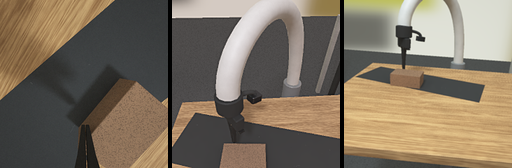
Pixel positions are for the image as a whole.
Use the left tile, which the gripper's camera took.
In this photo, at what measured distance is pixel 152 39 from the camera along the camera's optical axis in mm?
171

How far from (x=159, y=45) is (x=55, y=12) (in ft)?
0.664

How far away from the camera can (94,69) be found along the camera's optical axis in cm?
17.5

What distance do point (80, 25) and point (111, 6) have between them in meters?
0.064

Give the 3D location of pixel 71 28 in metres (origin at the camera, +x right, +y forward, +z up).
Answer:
(-0.023, 0.164, 0.099)

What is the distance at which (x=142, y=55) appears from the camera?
6.88 inches

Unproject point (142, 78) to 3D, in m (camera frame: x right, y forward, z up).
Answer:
(0.118, 0.181, 0.011)

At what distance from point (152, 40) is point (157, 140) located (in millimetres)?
214

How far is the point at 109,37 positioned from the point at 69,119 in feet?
0.582

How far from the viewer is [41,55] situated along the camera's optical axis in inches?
6.62

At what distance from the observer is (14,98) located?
177mm

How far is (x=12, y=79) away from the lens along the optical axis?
0.172 m

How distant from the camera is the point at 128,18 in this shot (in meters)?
0.165

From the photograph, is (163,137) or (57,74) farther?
(163,137)

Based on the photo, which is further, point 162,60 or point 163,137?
point 163,137

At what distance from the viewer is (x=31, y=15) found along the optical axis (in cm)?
15.9
